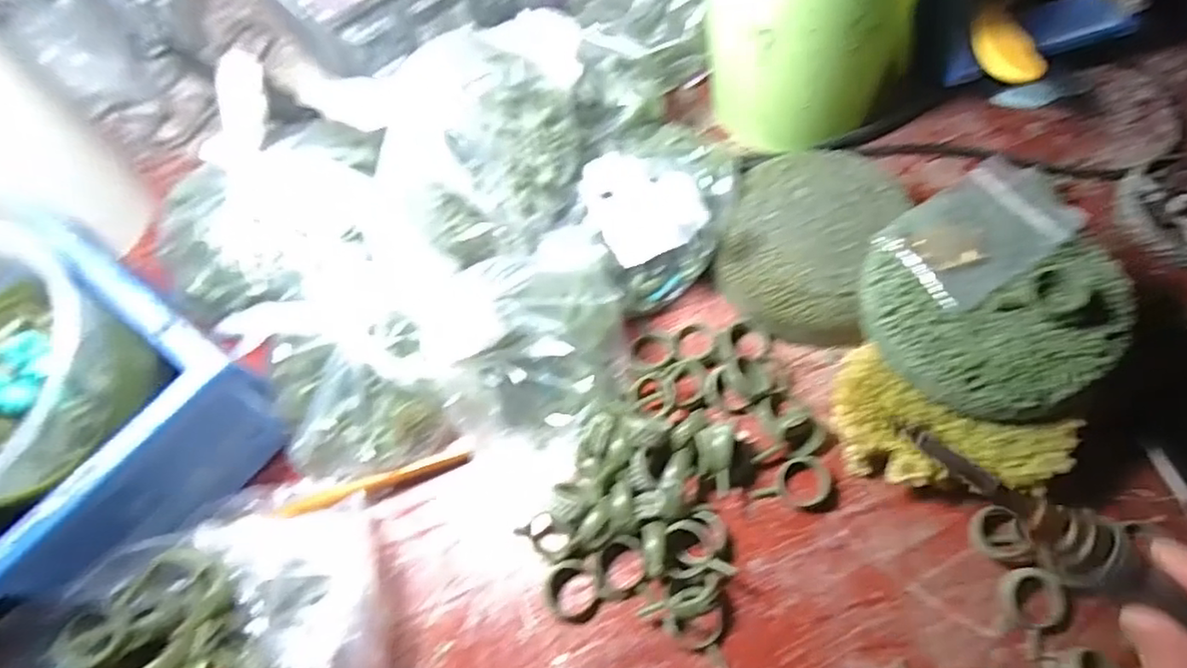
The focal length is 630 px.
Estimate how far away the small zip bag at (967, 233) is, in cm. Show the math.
Endpoints: (914, 278), (1052, 184)
Physical span ≈ 7.2 cm
Apparent span = √((1052 − 914)² + (278 − 184)²) = 167 px
Distance = focal length × physical span / apparent span = 630 × 7.2 / 167 = 27.2 cm
